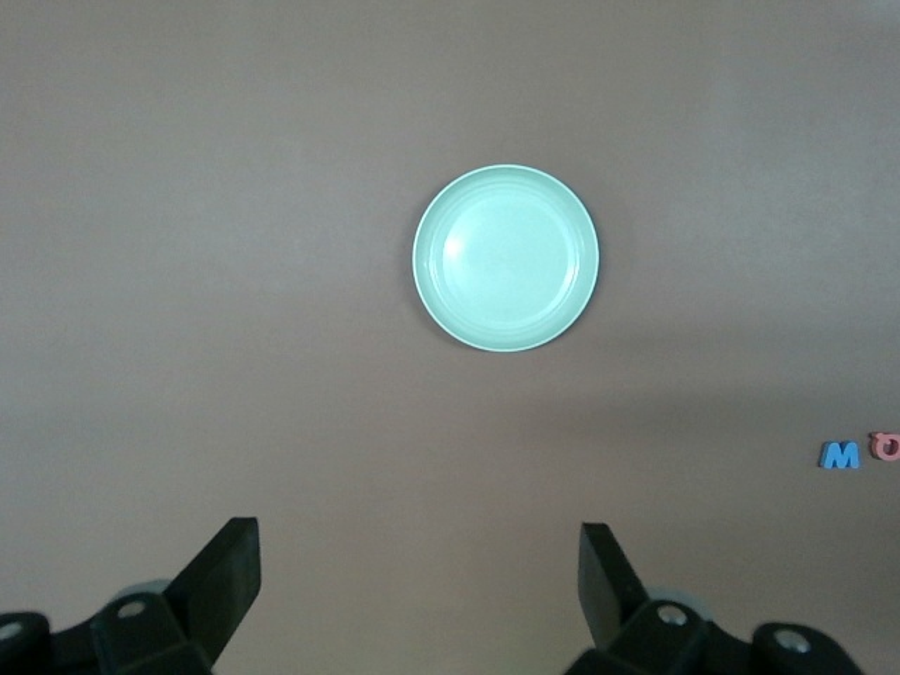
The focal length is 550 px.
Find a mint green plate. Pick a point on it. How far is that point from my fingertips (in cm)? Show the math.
Where the fingertips would meet: pixel (420, 549), depth ≈ 16.4 cm
Mint green plate: pixel (504, 249), depth ≈ 60.3 cm
Ahead = object depth - fingertip depth = 60.3 - 16.4 = 43.9 cm
Right of the fingertips ≈ 6.5 cm
Down from the fingertips ≈ -16.6 cm
Total distance = √(ahead² + right² + down²) = √(43.9² + 6.5² + (-16.6)²) = 47.4 cm
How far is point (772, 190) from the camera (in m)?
0.59
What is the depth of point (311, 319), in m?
0.63
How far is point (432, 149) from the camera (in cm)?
59.7
